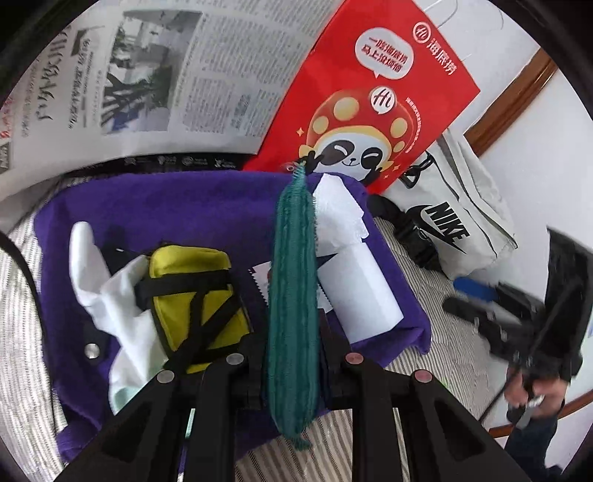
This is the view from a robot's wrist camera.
The distance between the camera and the spot at (251, 297) comes out to 18.1 centimetres.
The distance between the camera and the spot at (245, 232) comes out to 21.0 centimetres.
The distance between the camera and the spot at (355, 253) comes out to 19.7 centimetres.
The distance between the camera and the spot at (352, 181) comes out to 27.3 centimetres.
The distance between the camera and the spot at (315, 355) comes out to 8.0 centimetres.
The distance between the camera and the spot at (133, 177) comes out to 14.3 centimetres.
The distance between the camera and the spot at (349, 200) comes out to 21.6 centimetres.
